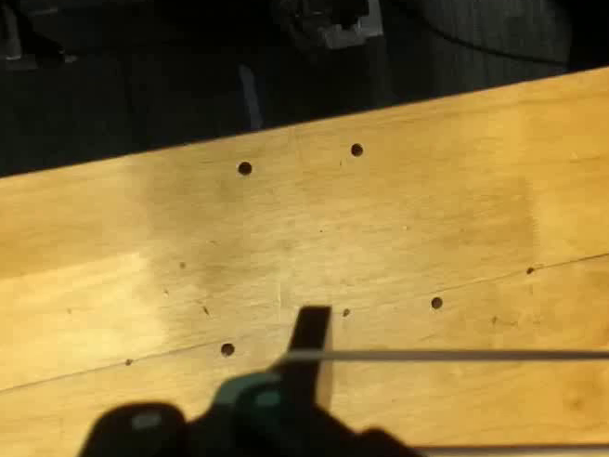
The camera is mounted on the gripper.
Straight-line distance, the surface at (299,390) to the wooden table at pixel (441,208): 0.392m.
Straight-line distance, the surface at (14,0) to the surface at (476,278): 0.373m.
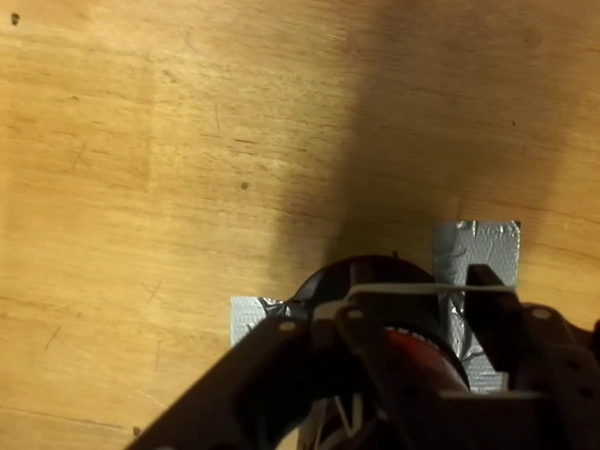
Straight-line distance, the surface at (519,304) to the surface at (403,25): 0.161m.
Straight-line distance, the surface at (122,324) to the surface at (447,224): 0.195m.
